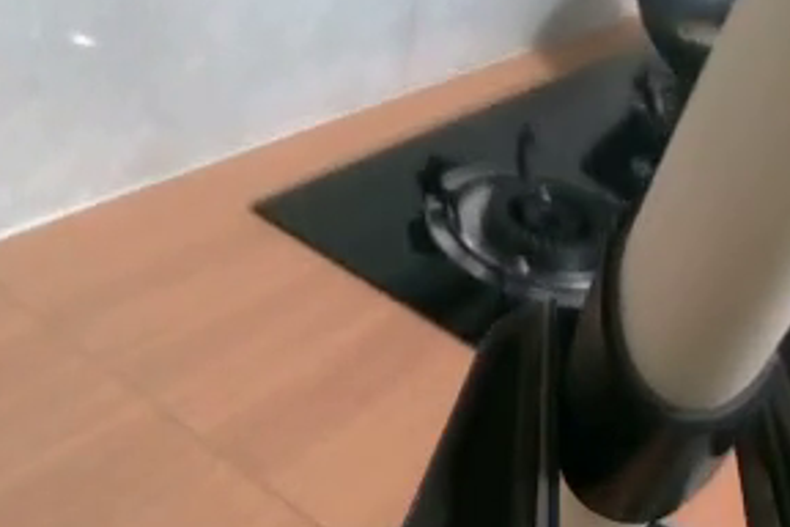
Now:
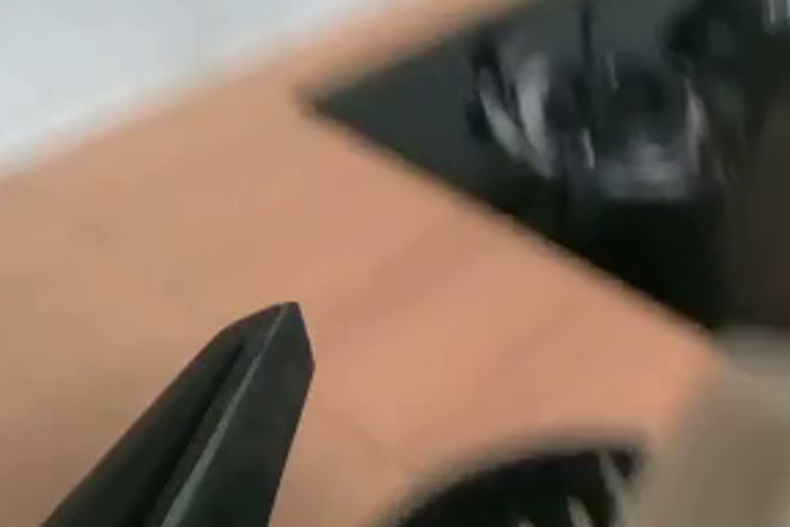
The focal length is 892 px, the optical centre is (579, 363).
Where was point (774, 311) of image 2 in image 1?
hidden
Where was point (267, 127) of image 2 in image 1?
[219, 230]
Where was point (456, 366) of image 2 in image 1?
[401, 466]
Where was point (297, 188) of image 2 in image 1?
[249, 290]
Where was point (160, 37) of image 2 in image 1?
[121, 141]
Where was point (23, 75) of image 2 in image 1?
out of view
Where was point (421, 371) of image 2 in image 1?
[367, 470]
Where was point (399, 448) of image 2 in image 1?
out of view
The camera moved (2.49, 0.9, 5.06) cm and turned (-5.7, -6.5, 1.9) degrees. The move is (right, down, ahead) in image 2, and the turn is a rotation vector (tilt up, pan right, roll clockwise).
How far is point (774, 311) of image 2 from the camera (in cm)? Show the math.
In image 1: hidden, so can't triangulate
Depth ≈ 59.3 cm
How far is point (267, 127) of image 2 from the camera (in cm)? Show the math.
In image 1: (219, 230)
Lens distortion: small
With the camera's turn undone = (219, 230) rotated by (5.7, 6.5, -1.9) degrees = (321, 155)
Disparity in x = 321 − 267 = 54 px
Pixels from centre = 321 − 579 = -258 px
Depth = (focal length × move right − pixels from centre × move ahead) ÷ disparity = (892 × 2.49 − (-258) × 5.06) ÷ 54 = (2221.08 − (-1305.48)) ÷ 54 = 3526.56 ÷ 54 = 65.3 cm
